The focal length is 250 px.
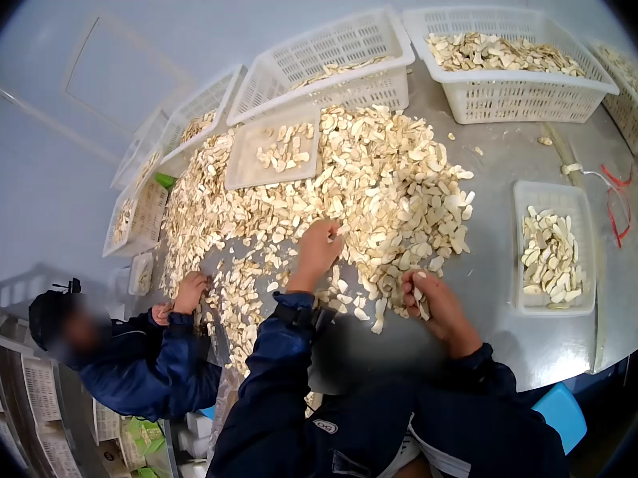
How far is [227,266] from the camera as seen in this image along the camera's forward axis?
70.1cm

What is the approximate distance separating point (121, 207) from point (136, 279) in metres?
0.502

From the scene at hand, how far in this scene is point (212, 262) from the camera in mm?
743

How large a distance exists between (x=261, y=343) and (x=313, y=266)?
6.60 inches

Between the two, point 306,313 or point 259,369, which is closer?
point 259,369

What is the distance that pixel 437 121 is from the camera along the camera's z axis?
531 mm

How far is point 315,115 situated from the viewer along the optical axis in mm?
566

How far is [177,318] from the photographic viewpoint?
590 mm

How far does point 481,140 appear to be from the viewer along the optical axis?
1.487ft

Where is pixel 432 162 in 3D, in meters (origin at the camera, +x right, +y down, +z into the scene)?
(0.253, -0.170, 0.482)

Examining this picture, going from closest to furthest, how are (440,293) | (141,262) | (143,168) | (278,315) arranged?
(440,293) → (278,315) → (143,168) → (141,262)

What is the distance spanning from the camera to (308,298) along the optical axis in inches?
16.98

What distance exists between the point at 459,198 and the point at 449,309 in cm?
23.8

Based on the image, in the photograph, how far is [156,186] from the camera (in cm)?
103.8

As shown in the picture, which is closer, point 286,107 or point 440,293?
point 440,293

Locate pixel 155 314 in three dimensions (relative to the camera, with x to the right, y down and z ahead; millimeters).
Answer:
(-610, 287, 730)

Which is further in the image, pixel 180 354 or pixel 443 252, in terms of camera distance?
pixel 180 354

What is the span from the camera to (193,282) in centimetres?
66.9

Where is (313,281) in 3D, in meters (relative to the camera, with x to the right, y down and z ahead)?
(-0.010, 0.078, 0.444)

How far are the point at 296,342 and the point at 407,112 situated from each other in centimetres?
62.3

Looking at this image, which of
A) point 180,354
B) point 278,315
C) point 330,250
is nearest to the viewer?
point 278,315

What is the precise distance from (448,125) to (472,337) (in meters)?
0.496

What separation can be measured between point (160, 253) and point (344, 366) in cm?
97.2
